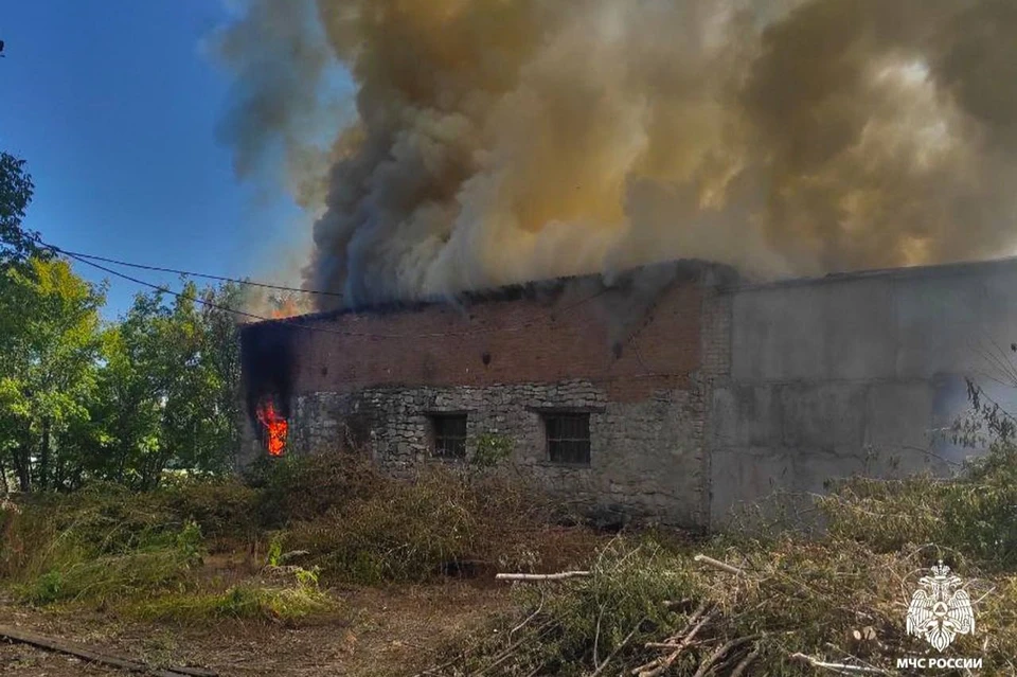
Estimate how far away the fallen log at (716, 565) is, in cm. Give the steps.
Edges: (694, 556), (745, 574)
Real size ≈ 33.8 cm
Size in pixels = √((745 − 694)² + (574 − 556)²) = 54 px
Focal length ≈ 820 px
Depth = focal length × real size ÷ size in pixels = 820 × 33.8 ÷ 54 = 513.3 cm
